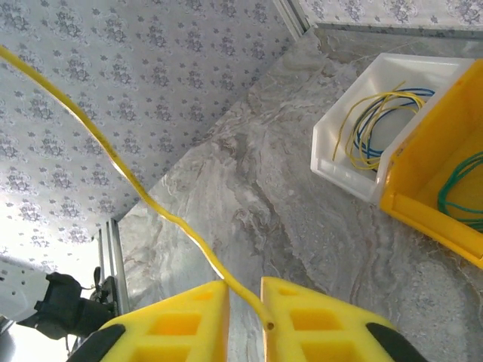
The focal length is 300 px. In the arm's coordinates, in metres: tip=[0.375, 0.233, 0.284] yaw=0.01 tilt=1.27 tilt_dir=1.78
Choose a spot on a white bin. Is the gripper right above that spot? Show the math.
White bin: at (335, 158)
Spot straight below the gripper: below the picture
Error right in the picture: about 0.007 m
Error up in the picture: about 0.276 m
Picture right, in the arm's axes = (cos(yaw), sin(yaw)) = (cos(0.01), sin(0.01)) = (1.000, 0.010)
Picture up, in the arm's axes = (-sin(yaw), cos(yaw)) = (-0.010, 1.000)
Move = error right * picture right + error up * picture up = 0.007 * (1.000, 0.010) + 0.276 * (-0.010, 1.000) = (0.004, 0.276) m
New position = tip + move = (0.375, 0.233) + (0.004, 0.276) = (0.379, 0.509) m
Length of the move = sqrt(0.004^2 + 0.276^2) = 0.276 m
Lined up (within 0.02 m)? 0.276 >= 0.02, so no
